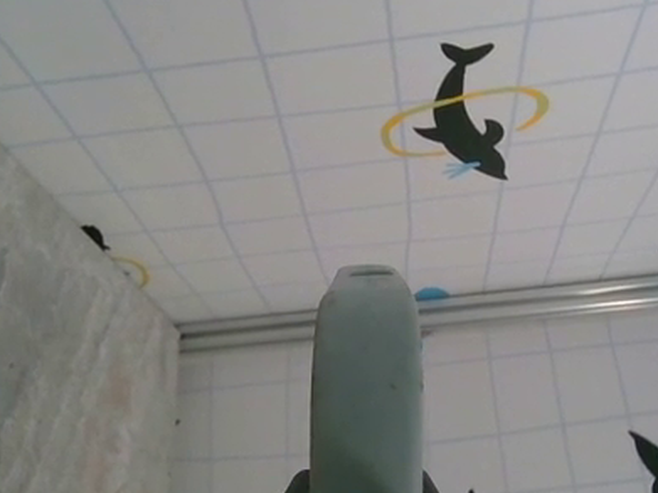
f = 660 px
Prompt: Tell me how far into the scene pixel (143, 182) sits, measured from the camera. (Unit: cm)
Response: 56.4 cm.

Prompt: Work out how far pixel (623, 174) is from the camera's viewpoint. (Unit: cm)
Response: 59.0 cm.

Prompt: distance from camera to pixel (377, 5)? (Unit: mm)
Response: 411 mm.

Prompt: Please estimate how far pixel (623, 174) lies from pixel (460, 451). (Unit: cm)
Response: 36.1 cm.

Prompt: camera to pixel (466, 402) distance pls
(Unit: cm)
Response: 77.3 cm.

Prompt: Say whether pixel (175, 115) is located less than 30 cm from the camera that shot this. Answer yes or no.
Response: No.

